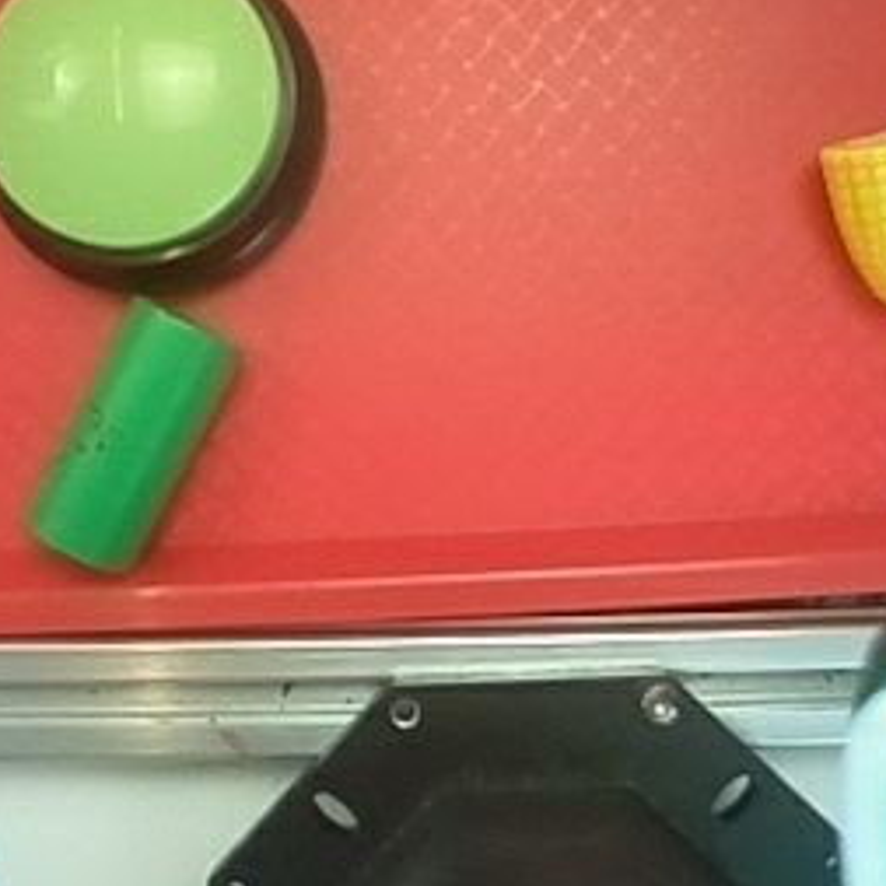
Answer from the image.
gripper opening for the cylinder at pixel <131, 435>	2.9 centimetres
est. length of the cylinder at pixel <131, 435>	6.2 centimetres
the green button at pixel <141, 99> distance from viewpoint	26.5 centimetres
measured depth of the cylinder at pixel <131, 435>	26.9 centimetres
